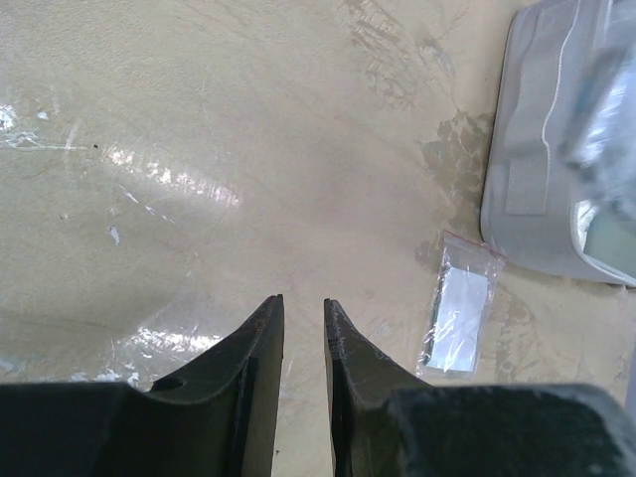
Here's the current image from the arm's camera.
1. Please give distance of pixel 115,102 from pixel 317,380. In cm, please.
20.2 centimetres
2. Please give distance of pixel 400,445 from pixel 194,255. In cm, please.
19.3 centimetres
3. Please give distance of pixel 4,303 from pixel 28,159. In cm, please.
6.2 centimetres
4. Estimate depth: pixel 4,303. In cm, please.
16.2 centimetres
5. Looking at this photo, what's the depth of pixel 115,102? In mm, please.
181 millimetres
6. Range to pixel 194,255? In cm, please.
20.8 centimetres
